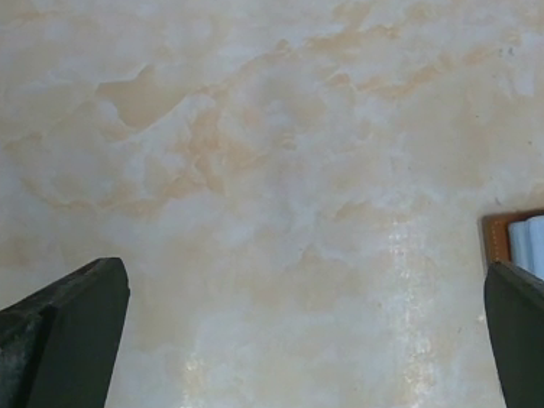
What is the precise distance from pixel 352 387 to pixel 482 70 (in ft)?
0.629

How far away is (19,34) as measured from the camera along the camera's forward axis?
310 millimetres

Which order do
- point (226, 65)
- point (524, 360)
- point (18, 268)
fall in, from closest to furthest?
point (524, 360)
point (18, 268)
point (226, 65)

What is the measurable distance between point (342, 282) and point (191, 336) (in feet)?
0.271

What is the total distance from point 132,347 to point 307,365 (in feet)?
0.293

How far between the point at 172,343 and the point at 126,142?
103mm

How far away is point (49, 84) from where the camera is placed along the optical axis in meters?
0.311

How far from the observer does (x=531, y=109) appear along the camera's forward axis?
357 mm

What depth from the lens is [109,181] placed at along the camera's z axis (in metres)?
0.314

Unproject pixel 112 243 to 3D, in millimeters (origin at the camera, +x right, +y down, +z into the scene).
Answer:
(-78, 20, 313)

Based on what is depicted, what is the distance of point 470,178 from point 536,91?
2.65 inches

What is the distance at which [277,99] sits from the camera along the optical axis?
1.085ft

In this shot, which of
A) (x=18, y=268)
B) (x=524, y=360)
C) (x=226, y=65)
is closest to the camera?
(x=524, y=360)

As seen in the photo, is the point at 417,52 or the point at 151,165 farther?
the point at 417,52

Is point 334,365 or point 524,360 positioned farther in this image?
point 334,365

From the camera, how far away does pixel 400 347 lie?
0.336m

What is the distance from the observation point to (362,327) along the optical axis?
0.333 m

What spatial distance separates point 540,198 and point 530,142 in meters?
0.033

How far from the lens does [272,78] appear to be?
1.085 feet

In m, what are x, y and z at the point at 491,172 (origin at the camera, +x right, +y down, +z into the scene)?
(0.125, -0.018, 0.350)

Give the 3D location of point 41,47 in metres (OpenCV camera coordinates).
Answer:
(-0.113, -0.077, 0.311)

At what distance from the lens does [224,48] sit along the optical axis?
327 mm

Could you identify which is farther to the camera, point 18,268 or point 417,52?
point 417,52
